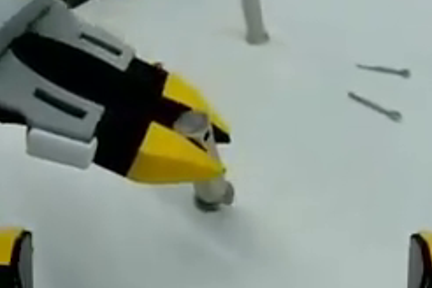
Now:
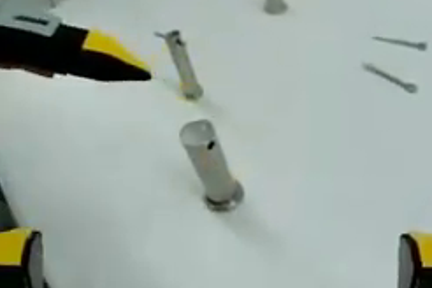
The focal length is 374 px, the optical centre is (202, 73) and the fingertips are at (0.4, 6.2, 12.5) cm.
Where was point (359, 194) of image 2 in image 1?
[348, 219]
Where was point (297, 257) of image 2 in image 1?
[291, 274]
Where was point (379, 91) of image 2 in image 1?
[363, 119]
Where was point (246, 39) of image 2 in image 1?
[230, 70]
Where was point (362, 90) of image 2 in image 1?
[347, 119]
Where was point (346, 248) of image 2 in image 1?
[340, 267]
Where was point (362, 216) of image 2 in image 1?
[355, 234]
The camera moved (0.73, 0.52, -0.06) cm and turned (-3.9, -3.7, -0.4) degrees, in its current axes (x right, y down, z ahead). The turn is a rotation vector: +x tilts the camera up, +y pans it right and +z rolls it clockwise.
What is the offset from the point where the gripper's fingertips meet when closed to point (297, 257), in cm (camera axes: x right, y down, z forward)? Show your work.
Match in image 1: (291, 274)
Lens distortion: significant, but it mostly cancels in the depth
Corrected for the turn = (291, 274) rotated by (3.9, 3.7, 0.4) degrees = (312, 246)
Disparity in x = 312 - 297 = 15 px
Pixels from centre = 312 - 202 = 110 px
Depth = (focal length × move right - pixels from centre × move ahead) / disparity = (374 × 0.73 - 110 × (-0.06)) / 15 = (273.02 - (-6.6)) / 15 = 279.62 / 15 = 18.6 cm
Right of the camera ≈ 5.4 cm
Down from the camera ≈ 10.2 cm
From the fingertips = (right, down, depth) - fingertips = (5.4, 10.2, 18.6) - (0.4, 6.2, 12.5) = (5.0, 4.0, 6.1) cm
Would the fingertips close on that exact spot? no
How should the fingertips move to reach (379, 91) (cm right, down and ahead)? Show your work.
Match in image 1: (363, 119)
Lens distortion: too large to triangulate
Depth ≈ 26.7 cm
Right of the camera ≈ 13.7 cm
Down from the camera ≈ 1.4 cm
From the fingertips = (right, down, depth) - fingertips = (13.7, 1.4, 26.7) - (0.4, 6.2, 12.5) = (13.3, -4.8, 14.2) cm
Would the fingertips close on that exact spot? no
